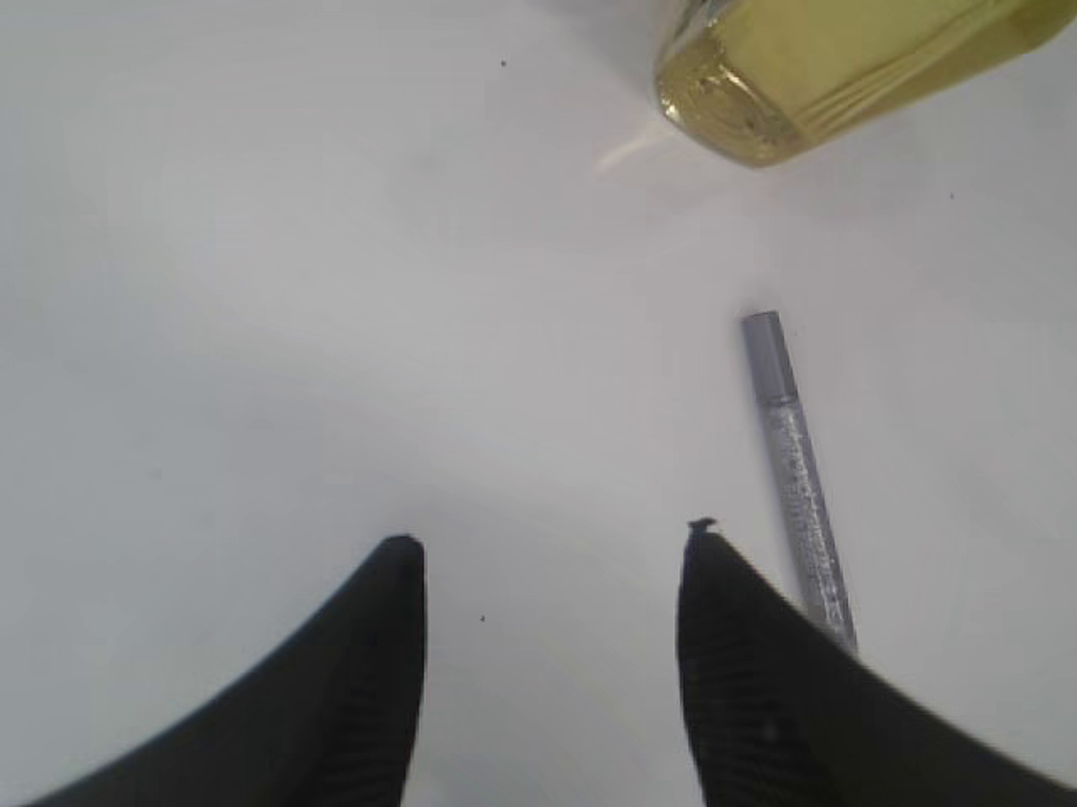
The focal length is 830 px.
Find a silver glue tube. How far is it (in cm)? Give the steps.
Pixel: (801, 481)
Opposite edges: (776, 491), (819, 481)
Size in pixels = √((819 − 776)² + (491 − 481)²) = 44 px
Real size ≈ 1.5 cm
Depth = focal length × real size ÷ size in pixels = 830 × 1.5 ÷ 44 = 28.3 cm
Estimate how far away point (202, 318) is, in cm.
25.1
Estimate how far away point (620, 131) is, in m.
0.28
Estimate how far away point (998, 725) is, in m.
0.32
